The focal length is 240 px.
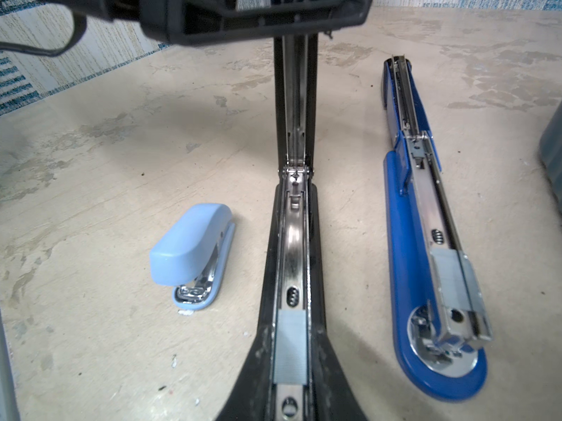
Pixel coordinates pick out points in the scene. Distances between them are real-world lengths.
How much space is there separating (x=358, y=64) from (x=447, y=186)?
0.235 metres

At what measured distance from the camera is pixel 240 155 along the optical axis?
23.2 centimetres

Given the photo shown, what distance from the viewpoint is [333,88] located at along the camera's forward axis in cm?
29.0

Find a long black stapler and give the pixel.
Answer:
[291, 255]

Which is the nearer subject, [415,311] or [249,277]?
[415,311]

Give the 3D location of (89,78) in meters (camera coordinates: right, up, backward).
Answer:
(-0.399, 0.260, -0.511)

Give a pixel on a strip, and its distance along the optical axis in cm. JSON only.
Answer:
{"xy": [449, 278], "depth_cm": 10.1}

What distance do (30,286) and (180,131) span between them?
18.1 cm

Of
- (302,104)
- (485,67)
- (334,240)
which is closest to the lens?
(302,104)

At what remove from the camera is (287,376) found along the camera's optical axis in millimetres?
75

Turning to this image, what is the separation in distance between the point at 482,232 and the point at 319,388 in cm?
14.3

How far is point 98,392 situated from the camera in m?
0.125

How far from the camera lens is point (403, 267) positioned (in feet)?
0.425

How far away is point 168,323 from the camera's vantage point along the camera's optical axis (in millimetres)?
141

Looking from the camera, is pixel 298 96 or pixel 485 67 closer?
pixel 298 96

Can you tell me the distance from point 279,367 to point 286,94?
0.121 meters

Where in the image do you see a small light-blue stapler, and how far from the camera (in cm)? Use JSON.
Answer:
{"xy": [191, 248], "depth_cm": 12.5}

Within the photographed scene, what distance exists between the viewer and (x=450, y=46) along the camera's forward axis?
0.319 metres

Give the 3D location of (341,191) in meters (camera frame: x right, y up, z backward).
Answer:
(0.047, 0.014, -0.183)

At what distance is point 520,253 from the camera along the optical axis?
13.1 centimetres
